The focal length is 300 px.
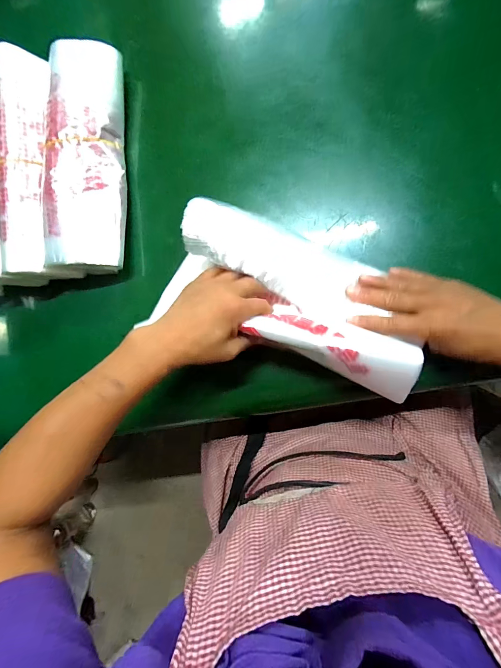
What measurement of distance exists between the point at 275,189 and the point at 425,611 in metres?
0.411

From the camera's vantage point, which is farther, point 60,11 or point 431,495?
point 60,11

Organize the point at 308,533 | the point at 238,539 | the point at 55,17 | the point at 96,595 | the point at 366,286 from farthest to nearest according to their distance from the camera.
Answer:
the point at 96,595 → the point at 55,17 → the point at 366,286 → the point at 238,539 → the point at 308,533

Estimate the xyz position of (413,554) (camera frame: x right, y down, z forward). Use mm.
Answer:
(114, 155, 214)

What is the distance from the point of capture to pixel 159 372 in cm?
27.3

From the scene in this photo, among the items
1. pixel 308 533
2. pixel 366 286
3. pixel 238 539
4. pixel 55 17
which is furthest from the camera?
pixel 55 17

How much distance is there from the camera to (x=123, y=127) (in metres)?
0.419

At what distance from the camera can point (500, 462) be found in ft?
2.867

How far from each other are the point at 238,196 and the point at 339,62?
0.206 metres

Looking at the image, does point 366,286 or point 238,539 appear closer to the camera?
point 238,539

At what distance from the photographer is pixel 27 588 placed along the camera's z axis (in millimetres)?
199

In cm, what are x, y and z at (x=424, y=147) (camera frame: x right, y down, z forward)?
(20.3, -21.7, 35.4)

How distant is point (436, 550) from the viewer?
21.6 cm

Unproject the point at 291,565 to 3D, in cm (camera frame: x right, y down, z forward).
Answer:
(2.8, 15.7, 20.7)

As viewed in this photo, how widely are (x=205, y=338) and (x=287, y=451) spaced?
240 millimetres

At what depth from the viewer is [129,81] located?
43.3cm

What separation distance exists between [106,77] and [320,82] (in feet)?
0.926

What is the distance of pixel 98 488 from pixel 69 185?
3.577ft

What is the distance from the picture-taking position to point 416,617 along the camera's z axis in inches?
7.28

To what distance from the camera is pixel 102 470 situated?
3.632 ft

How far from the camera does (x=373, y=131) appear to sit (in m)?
0.363

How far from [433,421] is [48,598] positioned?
0.463 meters
